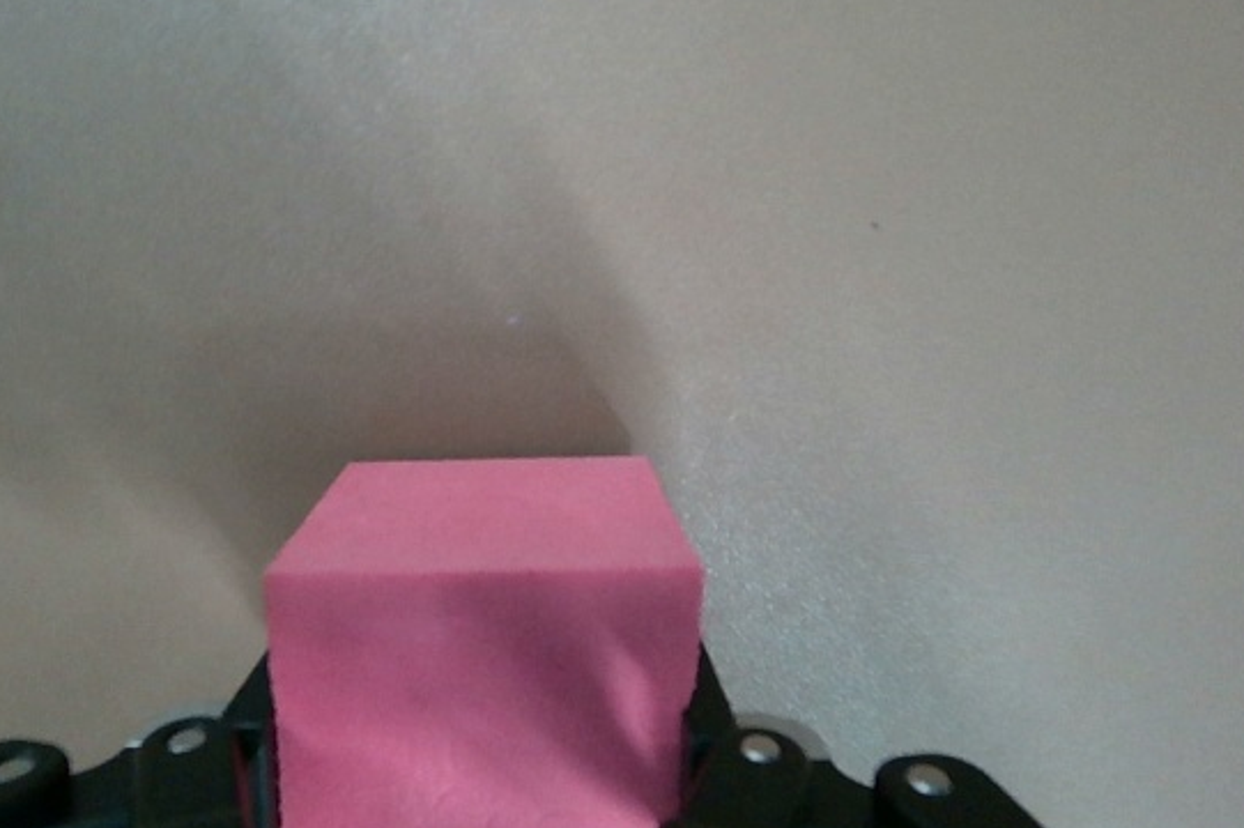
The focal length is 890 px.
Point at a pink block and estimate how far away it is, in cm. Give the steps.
Position in the image: (484, 624)
Endpoints: (272, 676), (693, 676)
Span in pixels = 693 - 272 = 421 px
Real span ≈ 5.7 cm
Distance from the camera = focal length × real span / span in pixels = 890 × 5.7 / 421 = 12.0 cm
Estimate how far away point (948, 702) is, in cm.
19.8
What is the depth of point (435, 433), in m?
0.18
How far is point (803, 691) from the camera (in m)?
0.20
